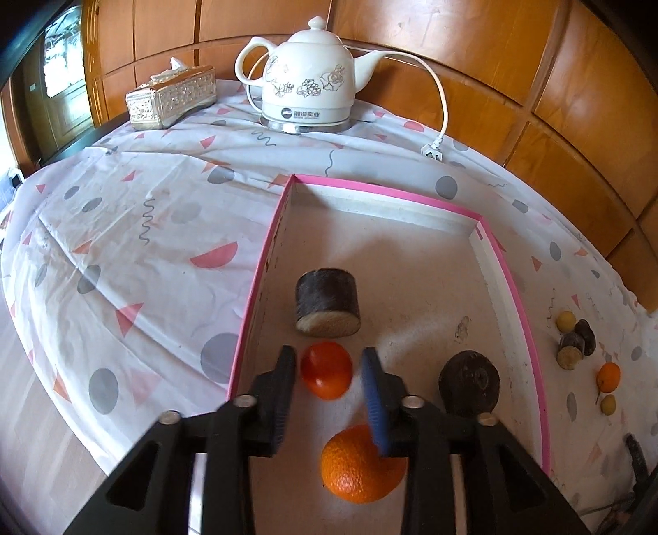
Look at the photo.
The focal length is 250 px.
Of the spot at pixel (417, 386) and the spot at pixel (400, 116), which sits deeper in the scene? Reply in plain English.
That's the spot at pixel (400, 116).
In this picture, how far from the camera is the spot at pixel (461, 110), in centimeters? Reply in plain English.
The depth is 31.6 centimeters.
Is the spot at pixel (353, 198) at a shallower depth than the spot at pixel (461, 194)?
yes
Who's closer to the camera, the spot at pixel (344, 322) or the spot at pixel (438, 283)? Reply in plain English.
Closer: the spot at pixel (344, 322)
